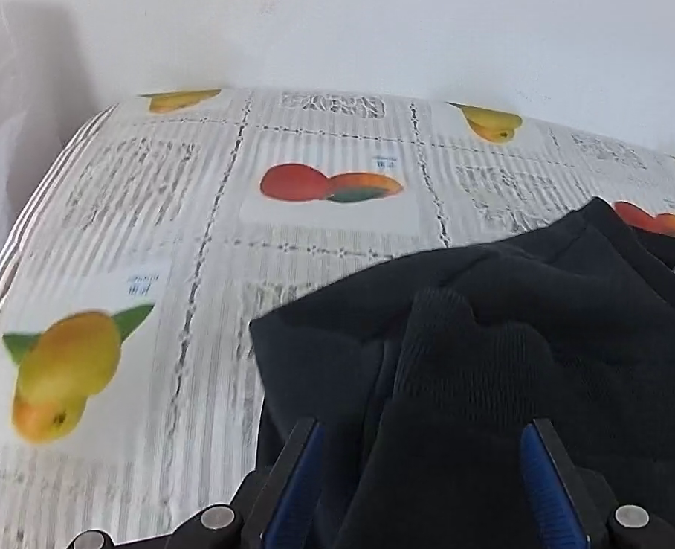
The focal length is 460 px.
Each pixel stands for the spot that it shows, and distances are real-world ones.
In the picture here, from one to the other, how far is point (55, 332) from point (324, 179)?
178 mm

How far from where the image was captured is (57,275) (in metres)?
0.218

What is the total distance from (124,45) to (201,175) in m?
0.174

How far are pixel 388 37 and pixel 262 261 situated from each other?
223 mm

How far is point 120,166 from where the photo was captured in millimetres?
281

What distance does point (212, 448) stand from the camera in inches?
6.60

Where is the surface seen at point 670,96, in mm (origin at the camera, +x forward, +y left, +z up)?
(348, -321, 190)

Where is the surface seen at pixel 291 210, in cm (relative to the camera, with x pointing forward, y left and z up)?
(26.1, 2.7, 3.6)

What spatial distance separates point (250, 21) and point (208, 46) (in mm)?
41

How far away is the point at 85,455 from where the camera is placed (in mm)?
158

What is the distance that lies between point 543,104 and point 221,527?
16.40 inches

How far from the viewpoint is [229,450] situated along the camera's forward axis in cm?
16.8

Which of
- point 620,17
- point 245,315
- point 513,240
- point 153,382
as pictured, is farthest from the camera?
point 620,17

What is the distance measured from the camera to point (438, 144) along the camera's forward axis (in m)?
0.326

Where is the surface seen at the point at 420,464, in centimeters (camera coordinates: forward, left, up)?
(12.9, -2.4, -5.7)

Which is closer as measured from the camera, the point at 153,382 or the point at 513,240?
the point at 153,382

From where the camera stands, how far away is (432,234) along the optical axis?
0.253m

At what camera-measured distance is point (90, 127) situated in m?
0.317

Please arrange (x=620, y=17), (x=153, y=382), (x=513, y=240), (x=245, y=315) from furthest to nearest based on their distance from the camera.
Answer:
(x=620, y=17) > (x=513, y=240) > (x=245, y=315) > (x=153, y=382)

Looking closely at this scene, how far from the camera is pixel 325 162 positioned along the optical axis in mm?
295

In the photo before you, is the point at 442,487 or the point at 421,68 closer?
the point at 442,487

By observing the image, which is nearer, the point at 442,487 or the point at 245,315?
the point at 442,487

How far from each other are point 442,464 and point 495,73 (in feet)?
1.114
